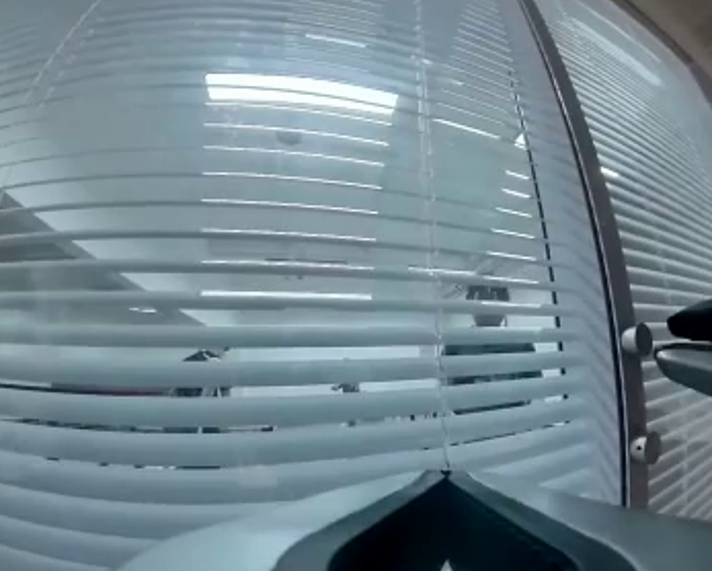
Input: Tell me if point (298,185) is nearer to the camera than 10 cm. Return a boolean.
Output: false
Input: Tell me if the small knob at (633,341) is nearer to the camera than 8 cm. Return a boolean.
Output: false
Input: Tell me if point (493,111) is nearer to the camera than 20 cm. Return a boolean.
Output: false
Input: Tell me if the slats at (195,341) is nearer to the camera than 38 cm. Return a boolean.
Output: true
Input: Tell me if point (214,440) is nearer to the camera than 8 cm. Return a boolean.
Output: false
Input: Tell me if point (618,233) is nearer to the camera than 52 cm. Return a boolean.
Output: true
